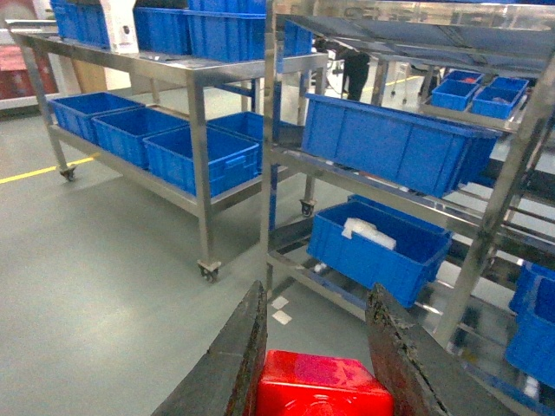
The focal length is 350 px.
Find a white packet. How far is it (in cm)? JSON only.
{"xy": [368, 232], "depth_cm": 116.0}
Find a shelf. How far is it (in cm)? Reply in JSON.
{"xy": [270, 156], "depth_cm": 111.4}
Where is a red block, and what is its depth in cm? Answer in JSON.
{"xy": [323, 393], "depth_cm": 7.9}
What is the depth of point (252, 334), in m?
0.076
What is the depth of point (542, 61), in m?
0.804
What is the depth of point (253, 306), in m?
0.084
